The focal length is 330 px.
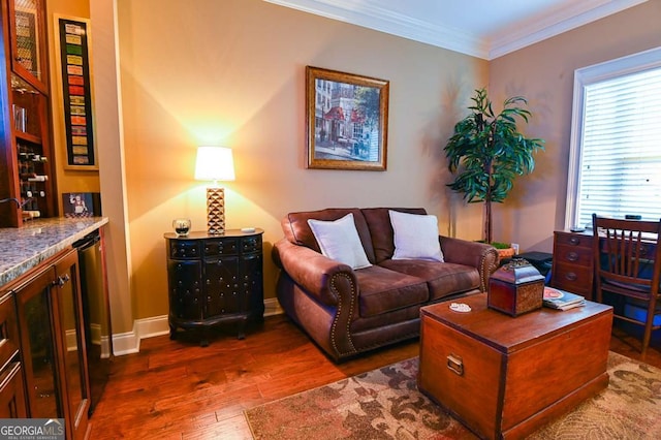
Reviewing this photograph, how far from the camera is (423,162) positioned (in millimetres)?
3760

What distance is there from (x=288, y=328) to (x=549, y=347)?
5.94ft

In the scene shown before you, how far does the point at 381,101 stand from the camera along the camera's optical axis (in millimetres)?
3369

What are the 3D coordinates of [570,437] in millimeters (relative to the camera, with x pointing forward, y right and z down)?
(1508, 1092, 989)

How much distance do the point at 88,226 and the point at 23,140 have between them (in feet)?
2.46

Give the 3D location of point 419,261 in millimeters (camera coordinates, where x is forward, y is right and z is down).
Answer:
(2848, 767, 359)

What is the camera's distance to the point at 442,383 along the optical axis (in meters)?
1.68

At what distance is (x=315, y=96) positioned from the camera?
119 inches

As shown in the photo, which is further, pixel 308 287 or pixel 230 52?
pixel 230 52

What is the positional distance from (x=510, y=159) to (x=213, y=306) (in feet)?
10.2

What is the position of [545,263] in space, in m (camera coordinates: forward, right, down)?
(3.18, 2.06, 0.42)

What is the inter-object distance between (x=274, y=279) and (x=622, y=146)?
11.0 feet

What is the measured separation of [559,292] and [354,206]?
1.90 meters

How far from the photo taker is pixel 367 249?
296 centimetres

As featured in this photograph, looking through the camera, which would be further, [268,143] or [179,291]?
[268,143]

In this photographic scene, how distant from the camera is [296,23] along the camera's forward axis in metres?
2.90

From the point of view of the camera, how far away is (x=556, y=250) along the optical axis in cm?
299

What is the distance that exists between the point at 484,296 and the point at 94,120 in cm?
279

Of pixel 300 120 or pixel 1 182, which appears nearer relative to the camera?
pixel 1 182

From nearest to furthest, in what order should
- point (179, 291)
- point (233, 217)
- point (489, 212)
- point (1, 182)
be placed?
1. point (1, 182)
2. point (179, 291)
3. point (233, 217)
4. point (489, 212)

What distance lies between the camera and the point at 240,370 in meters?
2.08

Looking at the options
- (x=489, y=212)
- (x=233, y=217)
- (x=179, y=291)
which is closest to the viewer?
(x=179, y=291)

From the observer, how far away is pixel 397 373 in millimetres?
2025
